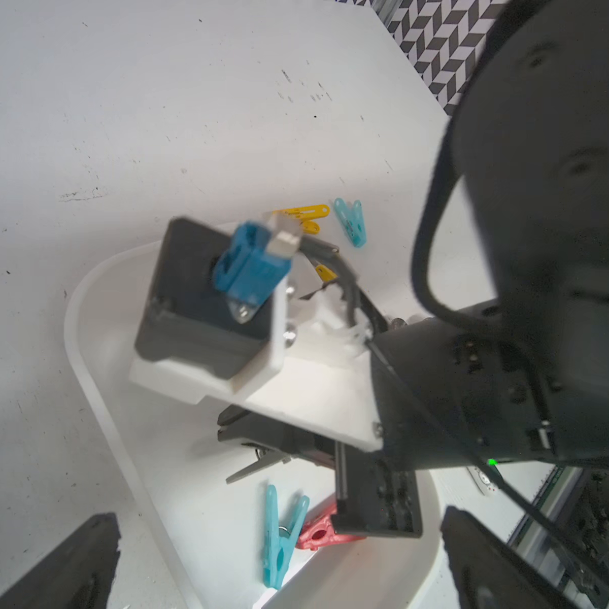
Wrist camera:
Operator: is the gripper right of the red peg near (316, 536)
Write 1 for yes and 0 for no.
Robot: 0
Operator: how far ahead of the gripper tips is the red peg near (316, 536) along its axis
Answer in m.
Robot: 0.094m
